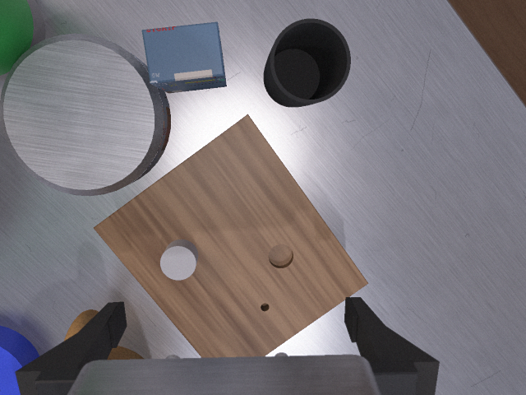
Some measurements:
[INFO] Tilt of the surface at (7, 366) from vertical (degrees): 90
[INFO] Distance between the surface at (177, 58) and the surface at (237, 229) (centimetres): 9.0
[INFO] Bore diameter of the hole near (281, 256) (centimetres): 1.4
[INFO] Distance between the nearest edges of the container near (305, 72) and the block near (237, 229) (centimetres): 1.8
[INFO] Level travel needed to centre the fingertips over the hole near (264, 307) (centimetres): 2.4
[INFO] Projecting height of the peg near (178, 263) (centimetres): 1.3
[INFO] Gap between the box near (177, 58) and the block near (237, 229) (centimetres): 2.1
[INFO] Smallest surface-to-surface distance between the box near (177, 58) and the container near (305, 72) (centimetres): 2.2
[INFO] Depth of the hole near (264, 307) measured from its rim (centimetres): 0.7
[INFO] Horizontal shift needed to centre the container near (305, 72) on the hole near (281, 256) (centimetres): 10.0
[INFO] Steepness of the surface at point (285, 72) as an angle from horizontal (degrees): 0
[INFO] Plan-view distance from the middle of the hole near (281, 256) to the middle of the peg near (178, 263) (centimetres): 5.3
